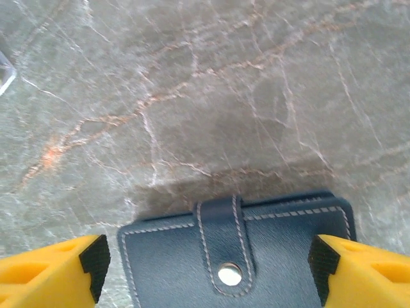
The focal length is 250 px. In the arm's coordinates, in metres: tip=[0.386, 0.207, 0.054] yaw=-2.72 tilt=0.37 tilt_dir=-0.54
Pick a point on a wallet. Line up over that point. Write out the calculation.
Wallet: at (192, 269)
Spot straight below the gripper: (216, 228)
Gap right in the image ≈ -0.011 m
Gap up in the image ≈ -0.022 m
Image right, in the arm's axes = (cos(yaw), sin(yaw)) = (cos(-2.72), sin(-2.72)) = (-0.912, -0.409)
Image up, in the arm's axes = (-sin(yaw), cos(yaw)) = (0.409, -0.912)
Move = gap right × image right + gap up × image up = -0.011 × (-0.912, -0.409) + (-0.022) × (0.409, -0.912) = (0.001, 0.025) m
Target = tip + move = (0.386, 0.207) + (0.001, 0.025) = (0.387, 0.232) m
Distance to move = √(0.001² + 0.025²) = 0.025 m
Lined up already (within 0.02 m)? 0.025 ≥ 0.02, so no
